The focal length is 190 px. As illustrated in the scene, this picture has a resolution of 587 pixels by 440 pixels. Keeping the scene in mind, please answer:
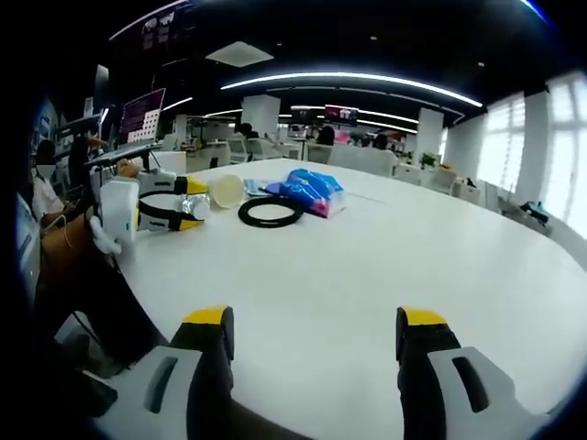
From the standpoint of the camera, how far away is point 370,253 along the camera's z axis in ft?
0.946

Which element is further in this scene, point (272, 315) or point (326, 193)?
point (326, 193)

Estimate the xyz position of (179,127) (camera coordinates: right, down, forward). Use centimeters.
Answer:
(-409.9, -296.9, 442.7)

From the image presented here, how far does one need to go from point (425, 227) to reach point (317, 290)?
1.150 ft

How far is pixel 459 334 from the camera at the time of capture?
0.142m

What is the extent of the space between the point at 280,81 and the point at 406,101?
12.406 feet

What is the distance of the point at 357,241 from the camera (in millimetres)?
320

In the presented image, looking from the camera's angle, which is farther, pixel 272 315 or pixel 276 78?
pixel 276 78

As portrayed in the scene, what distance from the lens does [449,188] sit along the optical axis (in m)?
2.447

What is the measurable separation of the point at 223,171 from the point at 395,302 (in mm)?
763

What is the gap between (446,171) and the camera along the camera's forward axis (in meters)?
2.359

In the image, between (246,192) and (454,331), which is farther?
(246,192)

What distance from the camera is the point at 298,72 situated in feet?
11.733

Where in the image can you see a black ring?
[271,212]

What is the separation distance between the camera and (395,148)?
5.202 m

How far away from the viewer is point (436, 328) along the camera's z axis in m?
0.073

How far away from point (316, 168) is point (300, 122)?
3228mm

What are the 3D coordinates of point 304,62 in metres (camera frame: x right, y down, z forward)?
(-0.151, -3.491, 3.138)
